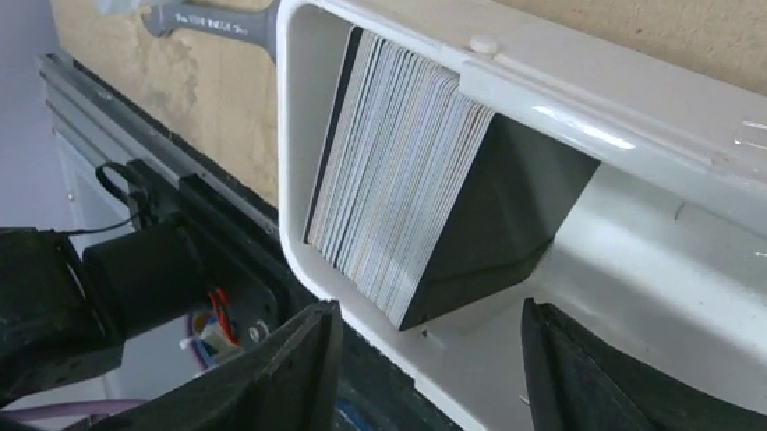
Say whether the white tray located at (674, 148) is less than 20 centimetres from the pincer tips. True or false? True.
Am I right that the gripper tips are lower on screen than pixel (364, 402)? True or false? False.
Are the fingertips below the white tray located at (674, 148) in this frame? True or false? True.
